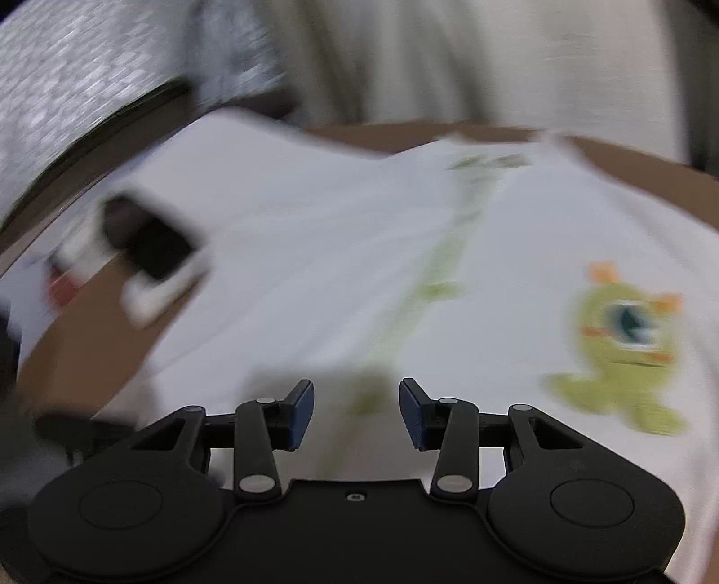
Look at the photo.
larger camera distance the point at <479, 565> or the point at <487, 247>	the point at <487, 247>
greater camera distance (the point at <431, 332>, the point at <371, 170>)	the point at <371, 170>
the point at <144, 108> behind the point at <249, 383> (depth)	562 millimetres
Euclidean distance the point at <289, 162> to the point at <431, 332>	291 millimetres
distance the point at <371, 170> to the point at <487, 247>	180 millimetres
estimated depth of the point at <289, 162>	385 millimetres
